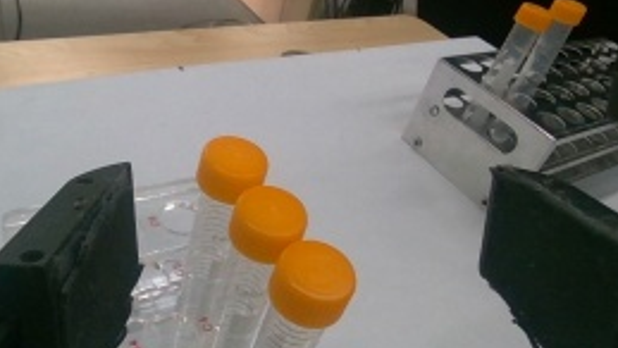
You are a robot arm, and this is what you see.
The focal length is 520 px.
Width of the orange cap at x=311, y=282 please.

Around 0.7 inches

